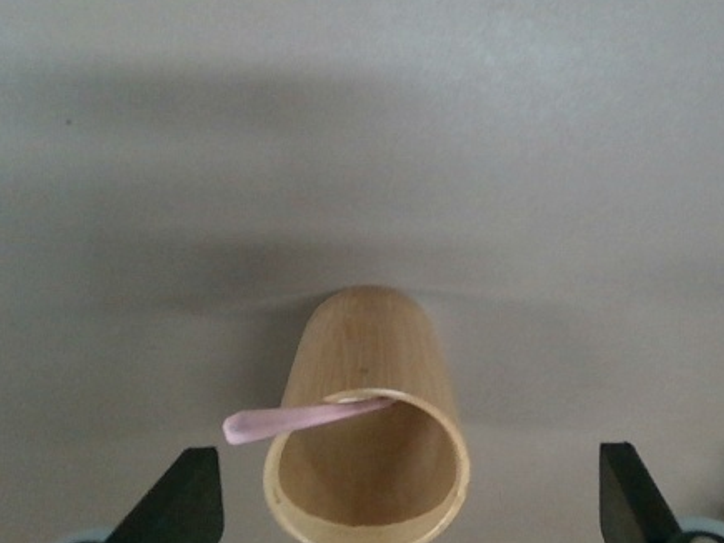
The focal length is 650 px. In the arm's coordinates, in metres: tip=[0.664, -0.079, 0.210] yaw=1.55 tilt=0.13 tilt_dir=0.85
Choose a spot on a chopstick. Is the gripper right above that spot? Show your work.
Chopstick: pixel (293, 422)
Going straight down, the gripper lands at: (394, 252)
Error right in the picture ≈ -0.037 m
Error up in the picture ≈ -0.016 m
Picture right, in the arm's axes = (cos(yaw), sin(yaw)) = (cos(1.55), sin(1.55)) = (0.021, 1.000)
Picture up, in the arm's axes = (-sin(yaw), cos(yaw)) = (-1.000, 0.021)
Move = error right · picture right + error up · picture up = -0.037 · (0.021, 1.000) + (-0.016) · (-1.000, 0.021) = (0.015, -0.037) m
Target = tip + move = (0.664, -0.079) + (0.015, -0.037) = (0.679, -0.116) m
Length of the move = √(0.015² + (-0.037)²) = 0.040 m
Lined up (within 0.02 m)? 0.040 ≥ 0.02, so no
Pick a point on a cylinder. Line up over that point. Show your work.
Cylinder: pixel (365, 368)
Going straight down, the gripper lands at: (394, 252)
Error right in the picture ≈ -0.016 m
Error up in the picture ≈ -0.023 m
Picture right, in the arm's axes = (cos(yaw), sin(yaw)) = (cos(1.55), sin(1.55)) = (0.021, 1.000)
Picture up, in the arm's axes = (-sin(yaw), cos(yaw)) = (-1.000, 0.021)
Move = error right · picture right + error up · picture up = -0.016 · (0.021, 1.000) + (-0.023) · (-1.000, 0.021) = (0.023, -0.016) m
Target = tip + move = (0.664, -0.079) + (0.023, -0.016) = (0.687, -0.095) m
Length of the move = √(0.023² + (-0.016)²) = 0.028 m
Lined up already (within 0.02 m)? 0.028 ≥ 0.02, so no
